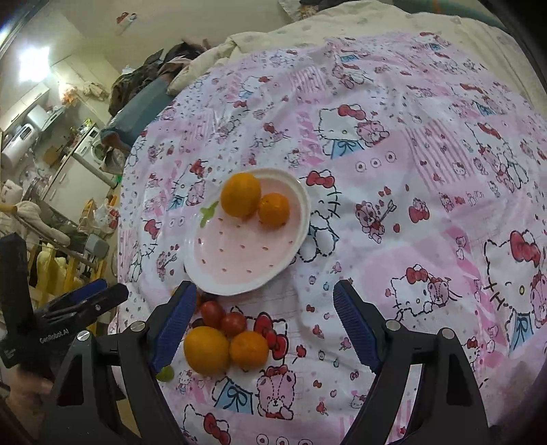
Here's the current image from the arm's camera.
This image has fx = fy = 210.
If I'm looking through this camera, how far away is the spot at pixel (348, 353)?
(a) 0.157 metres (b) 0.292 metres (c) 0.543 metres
(a) 0.157 metres
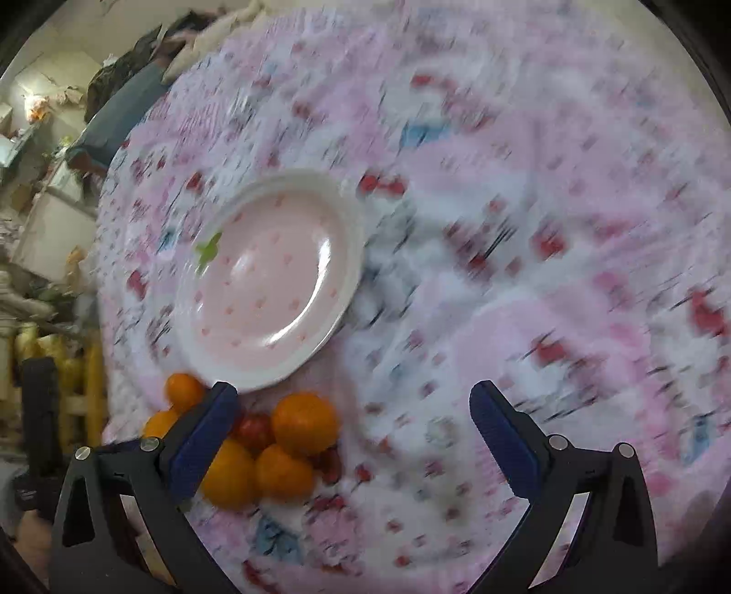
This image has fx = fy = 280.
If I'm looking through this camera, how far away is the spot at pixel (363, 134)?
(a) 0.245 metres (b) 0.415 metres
(a) 0.245 metres
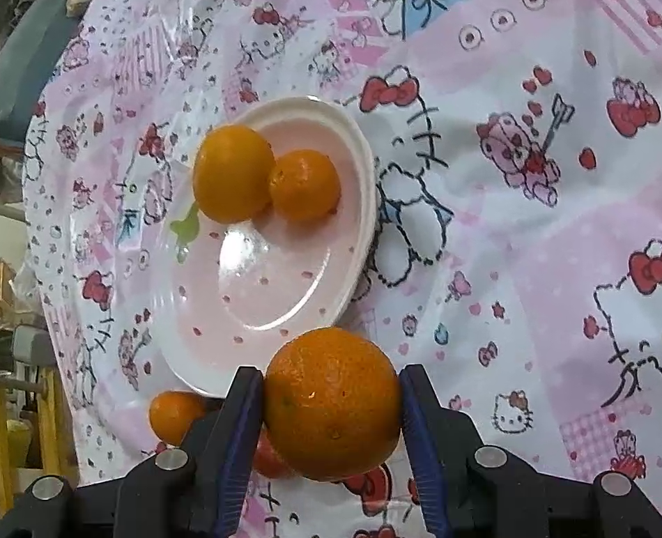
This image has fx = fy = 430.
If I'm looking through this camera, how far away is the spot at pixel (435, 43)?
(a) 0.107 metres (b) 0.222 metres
(b) 0.222 metres
